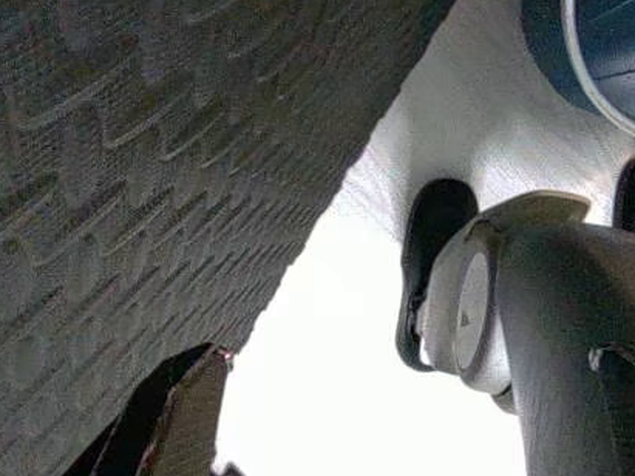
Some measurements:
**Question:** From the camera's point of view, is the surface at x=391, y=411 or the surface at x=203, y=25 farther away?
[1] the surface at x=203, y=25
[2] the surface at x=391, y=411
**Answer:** [2] the surface at x=391, y=411

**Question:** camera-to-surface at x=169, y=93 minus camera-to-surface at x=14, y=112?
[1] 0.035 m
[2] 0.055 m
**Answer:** [1] 0.035 m

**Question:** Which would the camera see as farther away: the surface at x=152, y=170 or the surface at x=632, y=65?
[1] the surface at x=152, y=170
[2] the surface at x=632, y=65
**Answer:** [2] the surface at x=632, y=65

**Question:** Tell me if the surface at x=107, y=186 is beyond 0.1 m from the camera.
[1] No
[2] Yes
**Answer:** [2] Yes

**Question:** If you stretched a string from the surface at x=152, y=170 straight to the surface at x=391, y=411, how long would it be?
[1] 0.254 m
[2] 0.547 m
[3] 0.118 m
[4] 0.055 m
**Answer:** [2] 0.547 m

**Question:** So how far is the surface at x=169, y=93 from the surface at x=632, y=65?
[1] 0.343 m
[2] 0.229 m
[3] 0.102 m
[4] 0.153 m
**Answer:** [1] 0.343 m

